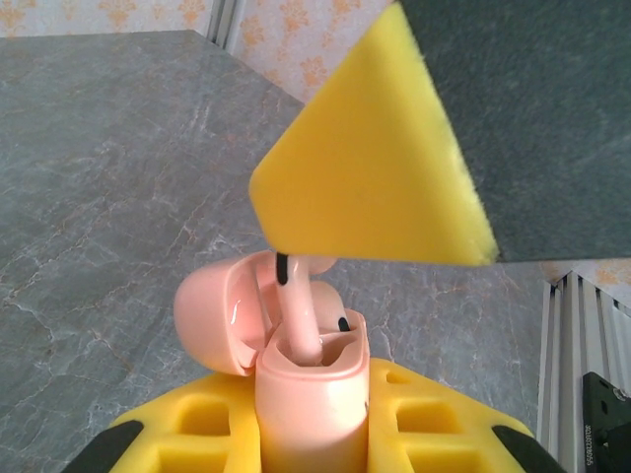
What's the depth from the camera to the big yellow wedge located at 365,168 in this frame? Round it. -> 5 cm
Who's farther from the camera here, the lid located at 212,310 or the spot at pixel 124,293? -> the spot at pixel 124,293
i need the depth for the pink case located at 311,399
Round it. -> 6 cm
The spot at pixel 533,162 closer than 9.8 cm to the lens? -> yes
